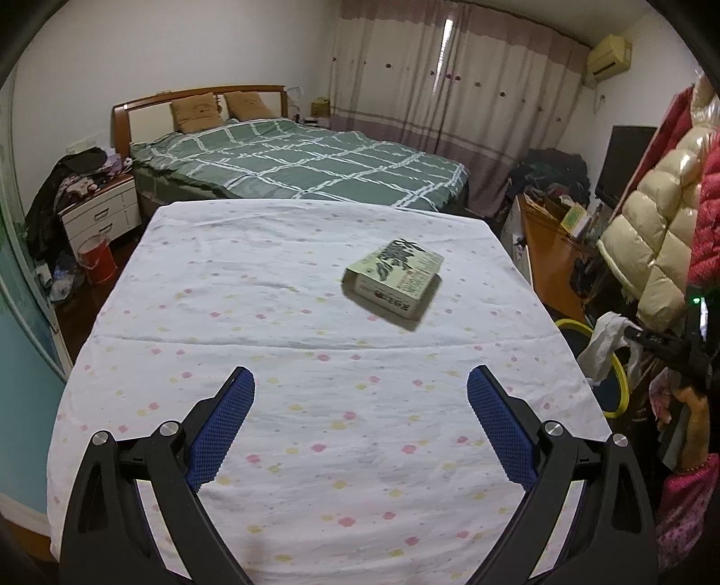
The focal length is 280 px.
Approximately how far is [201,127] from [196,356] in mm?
2218

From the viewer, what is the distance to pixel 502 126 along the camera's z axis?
2.180 m

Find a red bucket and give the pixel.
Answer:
(97,261)

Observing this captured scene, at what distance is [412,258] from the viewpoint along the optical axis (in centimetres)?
34.7

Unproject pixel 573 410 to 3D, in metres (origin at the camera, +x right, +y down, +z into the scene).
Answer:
(0.251, 0.133, 0.227)

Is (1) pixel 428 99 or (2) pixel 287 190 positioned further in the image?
(1) pixel 428 99

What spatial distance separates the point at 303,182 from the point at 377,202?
353 millimetres

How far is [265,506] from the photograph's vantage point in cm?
14.1

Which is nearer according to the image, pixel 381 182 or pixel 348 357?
pixel 348 357

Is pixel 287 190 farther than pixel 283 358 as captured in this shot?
Yes

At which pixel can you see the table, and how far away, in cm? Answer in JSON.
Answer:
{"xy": [279, 288], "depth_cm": 30.8}

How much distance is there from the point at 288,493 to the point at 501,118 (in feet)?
10.519

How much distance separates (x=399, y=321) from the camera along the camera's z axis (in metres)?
0.300

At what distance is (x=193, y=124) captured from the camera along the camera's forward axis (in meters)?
1.563

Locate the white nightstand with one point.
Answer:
(101,212)

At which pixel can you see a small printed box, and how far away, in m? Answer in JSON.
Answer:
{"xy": [394, 277], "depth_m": 0.309}

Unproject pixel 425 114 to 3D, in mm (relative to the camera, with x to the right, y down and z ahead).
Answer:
(754, -1986, 2489)

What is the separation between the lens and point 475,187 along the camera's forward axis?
2.644 meters

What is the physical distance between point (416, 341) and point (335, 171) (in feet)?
3.892

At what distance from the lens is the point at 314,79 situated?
263.6cm

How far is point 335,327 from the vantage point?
0.915 ft
